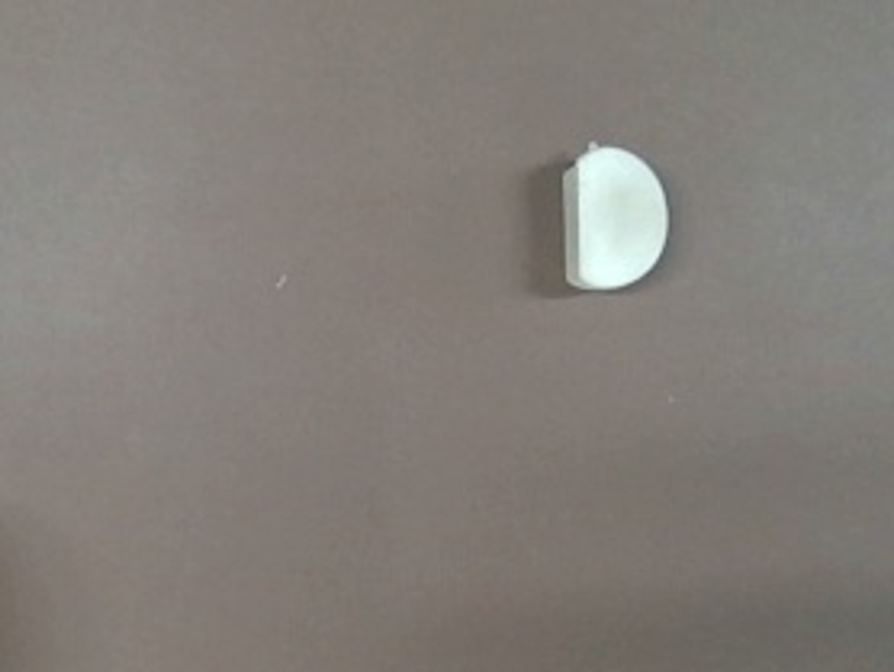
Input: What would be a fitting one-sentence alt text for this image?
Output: A small white D-shaped object lies on a plain grey-brown surface dotted with a few tiny specks.
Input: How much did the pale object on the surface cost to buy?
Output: The photo can't tell us that.
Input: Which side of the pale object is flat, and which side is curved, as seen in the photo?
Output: Its left side is flat and its right side is curved.
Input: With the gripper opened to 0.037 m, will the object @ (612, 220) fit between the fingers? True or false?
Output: False
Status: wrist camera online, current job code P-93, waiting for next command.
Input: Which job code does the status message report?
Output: P-93
